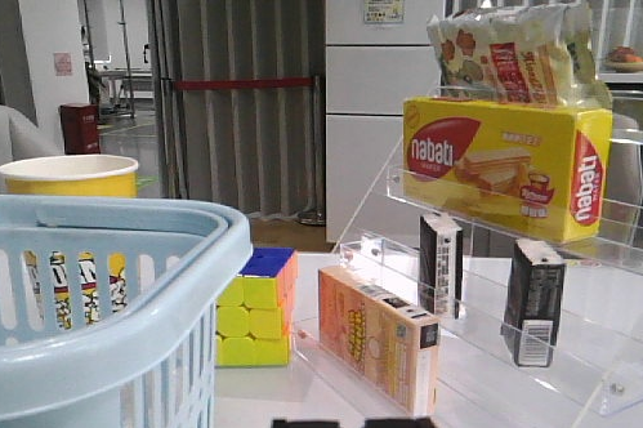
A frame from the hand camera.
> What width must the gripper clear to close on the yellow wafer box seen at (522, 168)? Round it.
Around 9 centimetres.
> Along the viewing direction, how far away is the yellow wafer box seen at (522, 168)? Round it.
Around 47 centimetres.
